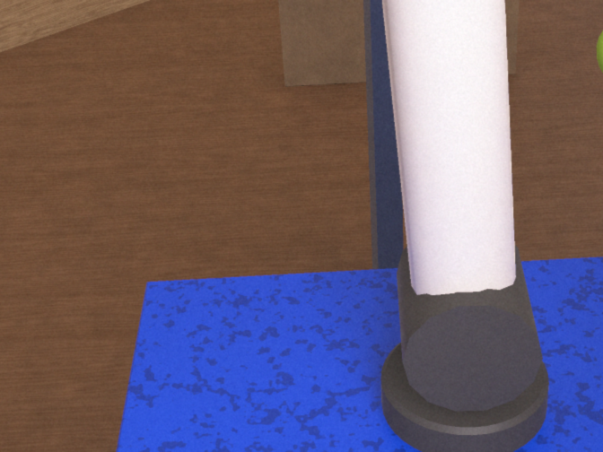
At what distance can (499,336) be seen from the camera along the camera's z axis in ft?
2.641

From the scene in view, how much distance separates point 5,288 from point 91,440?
60.1cm

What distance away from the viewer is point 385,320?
1013 millimetres

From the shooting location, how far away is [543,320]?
0.999m

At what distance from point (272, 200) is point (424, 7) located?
2.280 meters

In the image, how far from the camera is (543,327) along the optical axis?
99.0cm

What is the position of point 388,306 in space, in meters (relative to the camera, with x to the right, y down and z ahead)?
(0.079, 0.073, 1.030)

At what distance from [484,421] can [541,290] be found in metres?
0.223

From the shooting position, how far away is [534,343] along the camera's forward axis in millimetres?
807

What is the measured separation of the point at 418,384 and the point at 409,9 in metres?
0.285

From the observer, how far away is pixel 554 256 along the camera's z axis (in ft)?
8.777

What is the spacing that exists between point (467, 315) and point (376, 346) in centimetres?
20.0

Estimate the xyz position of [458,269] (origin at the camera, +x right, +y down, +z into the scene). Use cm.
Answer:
(11.0, 3.1, 79.4)

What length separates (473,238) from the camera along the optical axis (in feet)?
2.555

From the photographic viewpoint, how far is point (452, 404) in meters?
0.842

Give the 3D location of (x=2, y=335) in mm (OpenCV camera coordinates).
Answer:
(-668, 246, 2558)

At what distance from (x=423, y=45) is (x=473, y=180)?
0.340ft

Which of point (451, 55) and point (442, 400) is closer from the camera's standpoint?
point (451, 55)

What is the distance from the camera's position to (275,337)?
100.3cm
